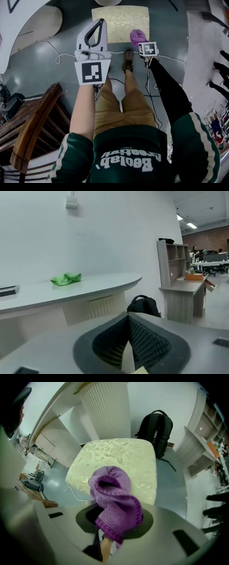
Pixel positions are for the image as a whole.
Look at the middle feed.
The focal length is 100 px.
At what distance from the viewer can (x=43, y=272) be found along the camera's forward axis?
1.870ft

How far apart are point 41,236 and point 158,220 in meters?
1.34

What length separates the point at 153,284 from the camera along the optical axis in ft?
3.62

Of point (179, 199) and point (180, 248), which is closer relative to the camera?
point (180, 248)

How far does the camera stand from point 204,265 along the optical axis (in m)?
2.44

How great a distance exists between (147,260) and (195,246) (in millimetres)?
5171

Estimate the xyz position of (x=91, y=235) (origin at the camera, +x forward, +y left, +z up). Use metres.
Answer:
(0.695, 0.186, 0.360)

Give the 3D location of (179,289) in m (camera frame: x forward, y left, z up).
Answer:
(0.957, -0.718, -0.094)

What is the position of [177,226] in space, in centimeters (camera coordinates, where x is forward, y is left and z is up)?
(141.6, -119.1, 104.1)

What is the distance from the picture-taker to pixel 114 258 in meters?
0.81

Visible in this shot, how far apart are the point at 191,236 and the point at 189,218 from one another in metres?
1.67

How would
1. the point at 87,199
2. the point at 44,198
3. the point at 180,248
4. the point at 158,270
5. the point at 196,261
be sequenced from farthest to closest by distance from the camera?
the point at 196,261
the point at 180,248
the point at 158,270
the point at 87,199
the point at 44,198

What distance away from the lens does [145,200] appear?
939 millimetres

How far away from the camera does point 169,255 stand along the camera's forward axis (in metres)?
1.22

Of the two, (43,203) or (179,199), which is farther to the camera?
(179,199)

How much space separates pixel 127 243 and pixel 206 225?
19.607 feet

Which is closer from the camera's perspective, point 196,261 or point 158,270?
point 158,270

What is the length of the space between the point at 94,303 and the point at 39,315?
1.729 ft

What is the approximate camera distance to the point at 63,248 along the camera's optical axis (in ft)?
2.02

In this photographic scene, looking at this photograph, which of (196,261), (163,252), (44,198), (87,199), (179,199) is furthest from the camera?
(196,261)

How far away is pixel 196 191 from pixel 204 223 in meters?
3.42

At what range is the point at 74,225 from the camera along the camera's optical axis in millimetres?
622

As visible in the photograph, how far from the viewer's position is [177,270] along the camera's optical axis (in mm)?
1380
